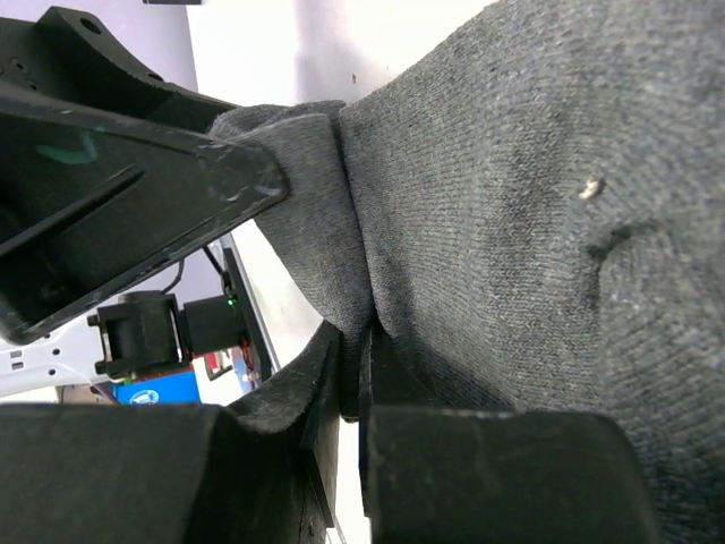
the point at (355, 162) distance from viewpoint (centimetres) = 12.8
closer to camera (the point at (24, 492) vs the point at (418, 391)) = point at (24, 492)
range to the point at (267, 303) (centimetres) = 38.4
depth of the point at (488, 258) (centimetres) = 8.7
spatial distance the point at (448, 234) to the point at (24, 492) (centimetres) = 8.3
distance camera to the point at (189, 326) (centimetres) = 47.4
distance from the point at (488, 258) to the point at (189, 326) (centimetres) = 44.9
depth to the point at (448, 234) (centimetres) = 9.9
